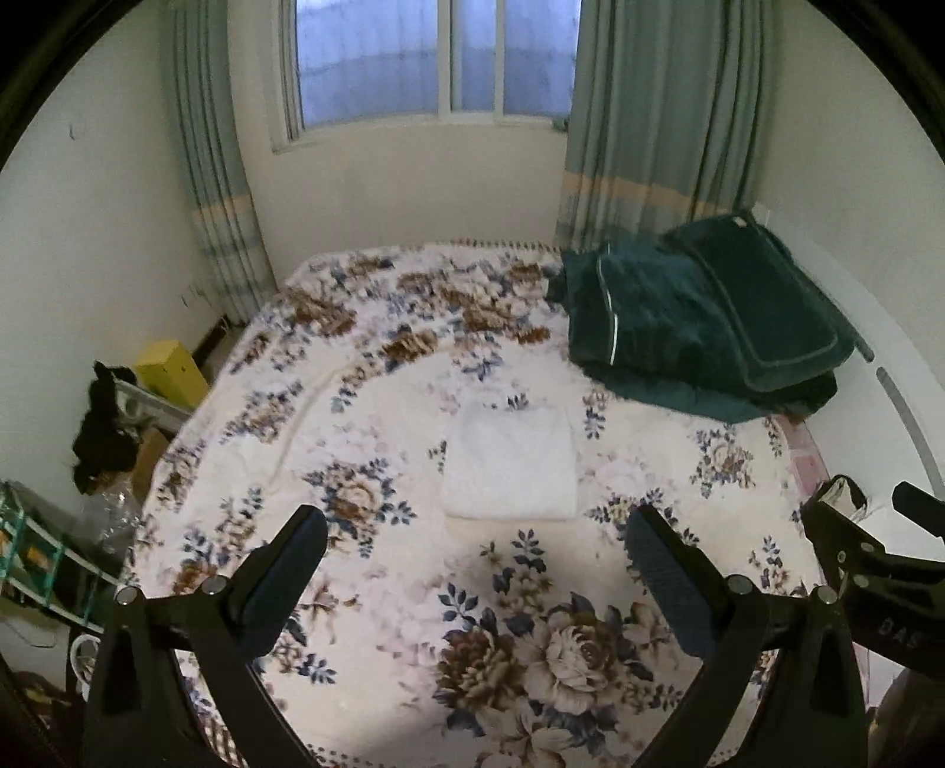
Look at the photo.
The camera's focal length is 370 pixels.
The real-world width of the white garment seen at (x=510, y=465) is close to 25.1 centimetres.
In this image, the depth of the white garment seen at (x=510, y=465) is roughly 67.9 centimetres.
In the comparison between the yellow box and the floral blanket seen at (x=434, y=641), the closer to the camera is the floral blanket.
